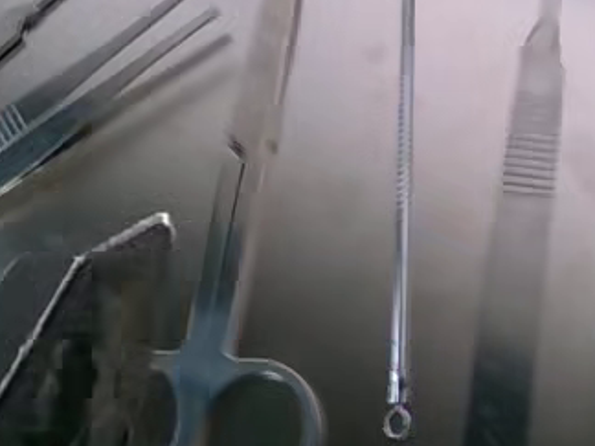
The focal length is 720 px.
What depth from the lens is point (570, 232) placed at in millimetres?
118

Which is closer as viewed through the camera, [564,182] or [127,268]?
[127,268]

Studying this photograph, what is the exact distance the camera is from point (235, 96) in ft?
0.477

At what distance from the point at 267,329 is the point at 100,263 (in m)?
0.044

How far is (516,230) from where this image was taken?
12.0cm

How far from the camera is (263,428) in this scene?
11.3 centimetres

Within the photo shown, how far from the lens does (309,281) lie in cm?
12.3

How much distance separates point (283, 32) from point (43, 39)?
5.7cm

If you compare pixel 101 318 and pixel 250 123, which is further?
pixel 250 123

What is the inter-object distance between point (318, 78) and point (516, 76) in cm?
3.9

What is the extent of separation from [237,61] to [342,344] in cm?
6.5

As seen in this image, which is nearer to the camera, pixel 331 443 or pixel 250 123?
pixel 331 443

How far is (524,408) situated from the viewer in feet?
0.350

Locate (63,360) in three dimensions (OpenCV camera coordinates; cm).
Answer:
(-2.3, 1.3, 7.2)

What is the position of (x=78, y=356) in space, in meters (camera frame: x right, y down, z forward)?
(-0.022, 0.013, 0.075)

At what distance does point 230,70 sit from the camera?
14.9cm

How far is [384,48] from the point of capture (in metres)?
0.143

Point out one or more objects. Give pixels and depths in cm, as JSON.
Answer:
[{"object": "flat handle", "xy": [515, 285], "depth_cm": 11.6}, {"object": "thin probe", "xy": [404, 193], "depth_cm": 12.8}]
